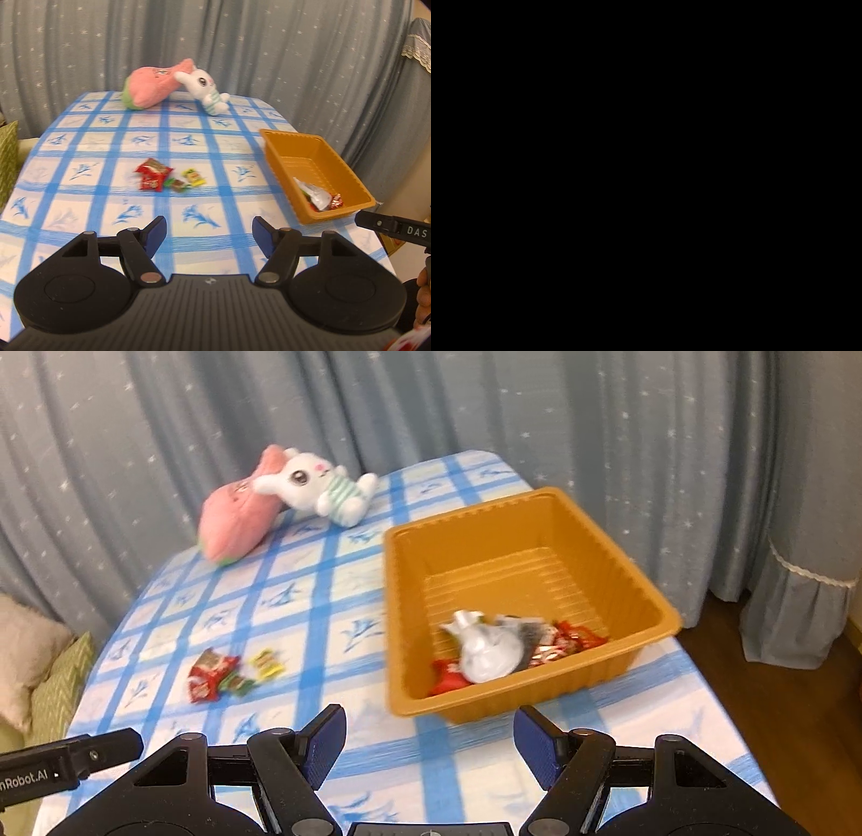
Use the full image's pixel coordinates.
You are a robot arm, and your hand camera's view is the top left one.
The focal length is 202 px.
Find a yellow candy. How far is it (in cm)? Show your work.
Pixel: (194, 177)
Opposite edges: (185, 169), (200, 186)
Span in pixels = √((200 − 185)² + (186 − 169)²) = 23 px
True span ≈ 4.5 cm
Depth = focal length × true span / span in pixels = 202 × 4.5 / 23 = 39.5 cm
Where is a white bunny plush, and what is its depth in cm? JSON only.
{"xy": [205, 89], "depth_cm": 56.1}
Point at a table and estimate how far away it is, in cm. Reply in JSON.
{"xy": [81, 146], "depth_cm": 41.8}
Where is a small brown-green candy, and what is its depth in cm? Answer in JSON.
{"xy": [177, 185], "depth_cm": 36.7}
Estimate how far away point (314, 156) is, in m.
0.52
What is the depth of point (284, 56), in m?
0.79
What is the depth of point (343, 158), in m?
1.27
